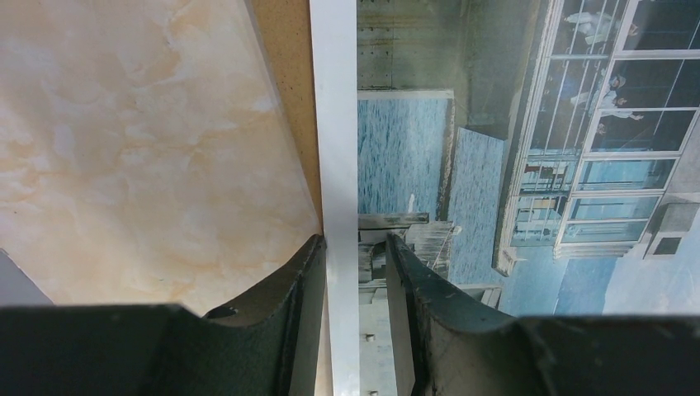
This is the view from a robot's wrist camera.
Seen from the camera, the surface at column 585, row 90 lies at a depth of 121mm.
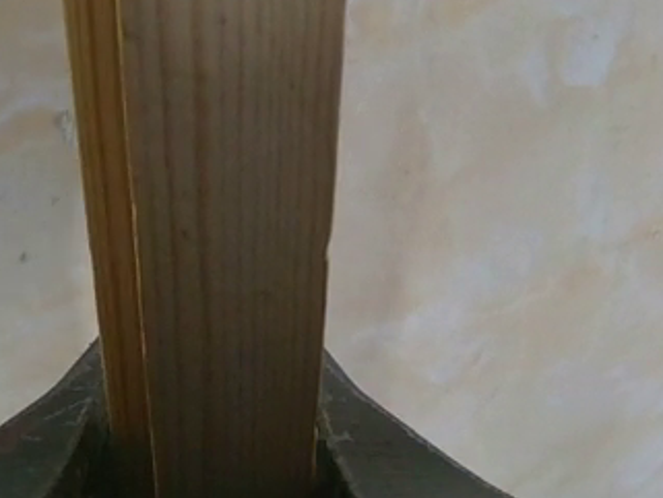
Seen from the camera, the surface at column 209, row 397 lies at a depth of 78mm.
